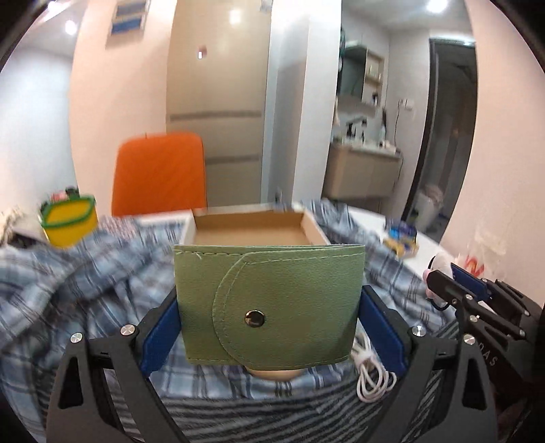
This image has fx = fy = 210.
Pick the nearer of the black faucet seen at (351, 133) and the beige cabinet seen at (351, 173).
The beige cabinet
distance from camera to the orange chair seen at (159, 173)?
Roughly 60.2 centimetres
